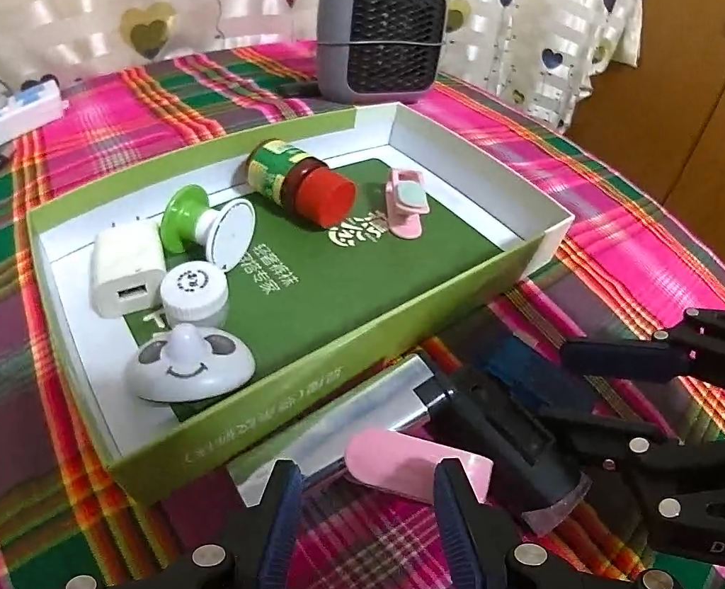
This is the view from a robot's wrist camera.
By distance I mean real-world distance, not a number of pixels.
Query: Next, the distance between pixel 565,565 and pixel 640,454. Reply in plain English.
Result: The distance of pixel 565,565 from pixel 640,454 is about 0.069 metres.
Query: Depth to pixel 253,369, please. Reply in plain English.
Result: Seen from the camera, pixel 253,369 lies at a depth of 0.145 metres.
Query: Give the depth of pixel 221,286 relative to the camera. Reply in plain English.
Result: The camera sees pixel 221,286 at a depth of 0.161 metres.
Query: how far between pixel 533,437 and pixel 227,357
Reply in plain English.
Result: From pixel 533,437 to pixel 227,357 it is 0.106 metres.
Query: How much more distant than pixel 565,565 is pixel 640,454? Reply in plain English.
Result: The difference in camera distance, pixel 640,454 minus pixel 565,565, is 0.047 metres.
